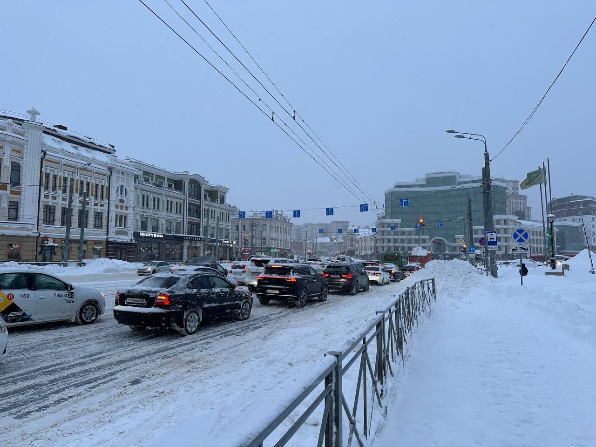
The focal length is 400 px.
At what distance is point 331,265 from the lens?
21359mm

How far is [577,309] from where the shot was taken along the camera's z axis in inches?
390

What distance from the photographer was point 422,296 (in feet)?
39.3

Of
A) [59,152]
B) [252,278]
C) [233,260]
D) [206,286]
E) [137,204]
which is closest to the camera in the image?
[206,286]

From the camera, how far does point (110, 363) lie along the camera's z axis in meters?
7.06

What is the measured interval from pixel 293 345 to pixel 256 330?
198 centimetres

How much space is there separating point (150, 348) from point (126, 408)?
321 cm

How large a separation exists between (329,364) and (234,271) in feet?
71.9

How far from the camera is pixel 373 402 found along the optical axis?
4395 mm

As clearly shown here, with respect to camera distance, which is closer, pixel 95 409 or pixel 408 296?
pixel 95 409

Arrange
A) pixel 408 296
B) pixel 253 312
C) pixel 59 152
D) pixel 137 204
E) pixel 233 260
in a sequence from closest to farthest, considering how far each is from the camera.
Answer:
pixel 408 296 < pixel 253 312 < pixel 59 152 < pixel 137 204 < pixel 233 260

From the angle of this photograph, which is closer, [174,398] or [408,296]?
[174,398]

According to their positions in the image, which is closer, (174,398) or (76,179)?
(174,398)

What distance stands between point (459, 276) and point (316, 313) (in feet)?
41.0

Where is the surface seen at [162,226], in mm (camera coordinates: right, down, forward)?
(-19915, 444, 58250)

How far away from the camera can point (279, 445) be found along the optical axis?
201 cm

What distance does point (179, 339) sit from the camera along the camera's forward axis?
912cm

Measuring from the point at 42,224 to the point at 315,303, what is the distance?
36.2m

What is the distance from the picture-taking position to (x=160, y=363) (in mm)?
7125

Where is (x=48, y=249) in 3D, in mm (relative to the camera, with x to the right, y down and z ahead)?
(-25241, 2616, 40188)

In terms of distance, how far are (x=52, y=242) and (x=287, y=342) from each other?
1595 inches

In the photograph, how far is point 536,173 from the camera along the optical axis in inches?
1128

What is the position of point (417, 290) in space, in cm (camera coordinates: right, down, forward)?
(333, 186, 1103)
